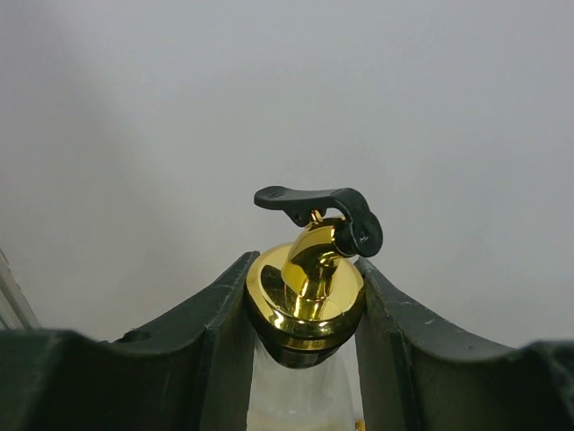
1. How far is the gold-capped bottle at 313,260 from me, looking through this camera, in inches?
Roughly 4.3in from the viewpoint.
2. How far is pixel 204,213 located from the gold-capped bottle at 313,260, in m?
Best guess: 0.255m.
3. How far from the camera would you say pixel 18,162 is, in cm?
Around 36.1cm.
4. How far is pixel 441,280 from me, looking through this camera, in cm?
I'd say 33.5cm.
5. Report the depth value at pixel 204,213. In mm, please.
About 350mm from the camera.
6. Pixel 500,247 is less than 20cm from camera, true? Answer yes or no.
No
